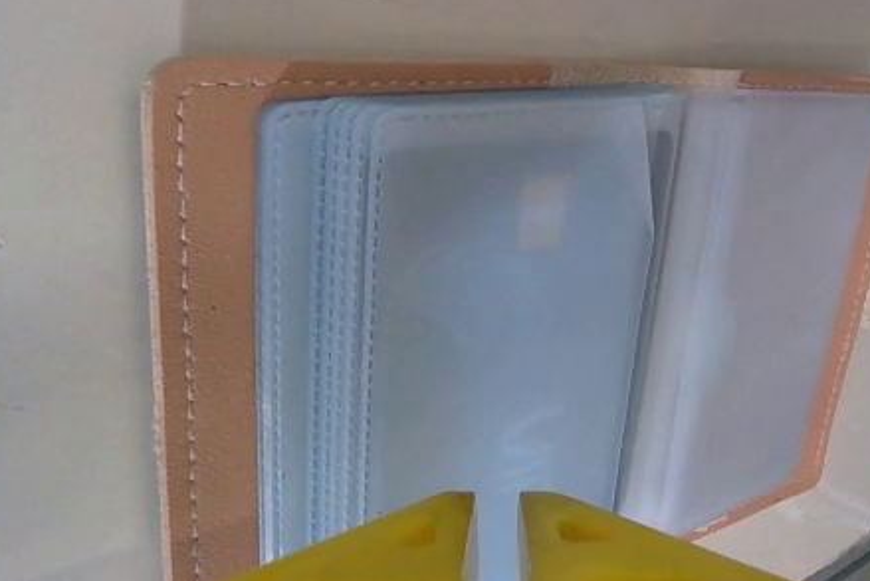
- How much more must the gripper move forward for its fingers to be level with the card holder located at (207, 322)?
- 1.1 cm from the fingertips.
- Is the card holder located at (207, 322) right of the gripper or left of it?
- For the card holder located at (207, 322), it's left.
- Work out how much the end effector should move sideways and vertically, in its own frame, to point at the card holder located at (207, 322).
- The gripper should go 3.5 cm left and 2.2 cm up.
